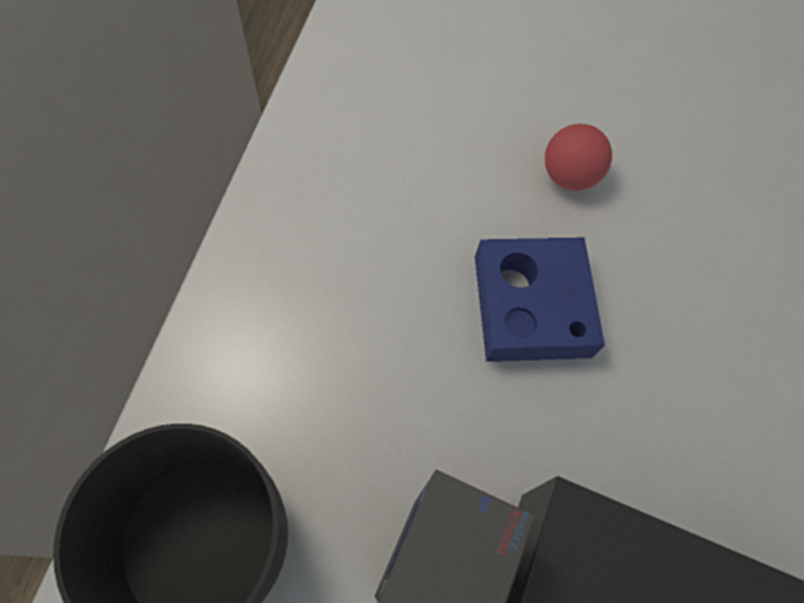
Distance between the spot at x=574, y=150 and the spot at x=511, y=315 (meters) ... 0.114
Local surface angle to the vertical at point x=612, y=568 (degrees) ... 90
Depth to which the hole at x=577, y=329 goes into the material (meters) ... 0.018
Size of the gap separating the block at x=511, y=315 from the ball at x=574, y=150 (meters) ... 0.039
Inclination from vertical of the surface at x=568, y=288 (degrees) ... 90
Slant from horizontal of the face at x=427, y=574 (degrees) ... 0
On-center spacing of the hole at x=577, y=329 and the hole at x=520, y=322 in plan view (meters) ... 0.033
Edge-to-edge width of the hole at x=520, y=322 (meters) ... 0.019
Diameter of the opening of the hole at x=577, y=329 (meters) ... 0.010
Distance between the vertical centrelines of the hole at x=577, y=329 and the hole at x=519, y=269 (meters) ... 0.049
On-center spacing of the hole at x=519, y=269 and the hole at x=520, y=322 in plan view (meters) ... 0.034
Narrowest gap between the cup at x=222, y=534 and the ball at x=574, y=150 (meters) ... 0.252
